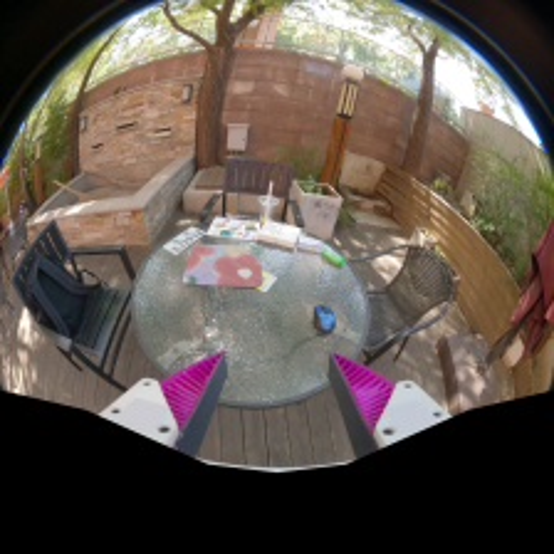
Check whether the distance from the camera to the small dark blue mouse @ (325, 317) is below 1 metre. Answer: yes
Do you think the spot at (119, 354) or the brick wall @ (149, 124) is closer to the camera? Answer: The spot at (119, 354).
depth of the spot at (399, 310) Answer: It's 1.17 metres away.
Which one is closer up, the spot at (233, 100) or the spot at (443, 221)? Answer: Pretty sure it's the spot at (443, 221).
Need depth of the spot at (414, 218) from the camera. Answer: Looks like 2.67 metres.
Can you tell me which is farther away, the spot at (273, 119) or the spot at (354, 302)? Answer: That's the spot at (273, 119).
